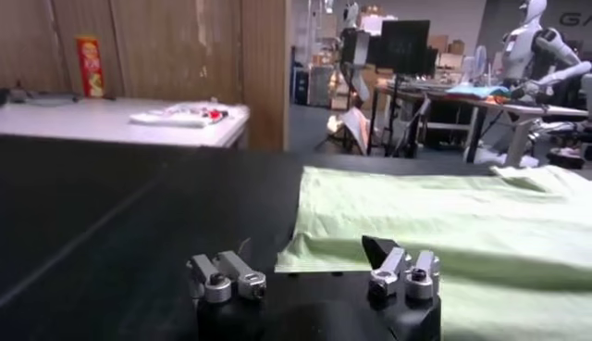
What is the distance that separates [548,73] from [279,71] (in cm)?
249.1

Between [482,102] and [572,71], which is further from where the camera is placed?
[572,71]

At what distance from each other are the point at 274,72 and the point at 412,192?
0.72m

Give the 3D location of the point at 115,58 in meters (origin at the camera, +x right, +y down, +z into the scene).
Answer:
(-0.738, -0.456, 1.227)

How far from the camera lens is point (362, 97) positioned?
148.73 inches

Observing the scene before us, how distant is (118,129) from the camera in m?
0.71

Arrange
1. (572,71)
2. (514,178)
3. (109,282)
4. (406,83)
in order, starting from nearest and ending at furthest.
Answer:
(109,282)
(514,178)
(572,71)
(406,83)

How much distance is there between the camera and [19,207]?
0.34 metres

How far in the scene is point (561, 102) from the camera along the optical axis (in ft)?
7.42

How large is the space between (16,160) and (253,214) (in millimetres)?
410

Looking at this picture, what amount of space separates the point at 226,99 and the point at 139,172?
3.247 ft

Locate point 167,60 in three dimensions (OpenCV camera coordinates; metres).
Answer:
(-0.538, -0.461, 1.265)

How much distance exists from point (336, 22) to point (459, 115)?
4141 mm

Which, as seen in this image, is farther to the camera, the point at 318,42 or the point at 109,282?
the point at 318,42

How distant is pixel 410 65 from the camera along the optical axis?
2.08m

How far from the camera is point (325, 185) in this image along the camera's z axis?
1.457 feet

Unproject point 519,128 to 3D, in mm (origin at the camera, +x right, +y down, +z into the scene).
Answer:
(1168, -224, 1577)

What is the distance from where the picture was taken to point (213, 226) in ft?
1.07

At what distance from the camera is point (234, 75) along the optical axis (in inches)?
53.68

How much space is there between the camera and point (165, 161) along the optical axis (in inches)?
19.83

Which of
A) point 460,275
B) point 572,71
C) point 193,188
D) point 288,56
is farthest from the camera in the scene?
point 572,71

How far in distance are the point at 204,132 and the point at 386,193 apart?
0.47 meters

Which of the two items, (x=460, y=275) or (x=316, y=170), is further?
(x=316, y=170)
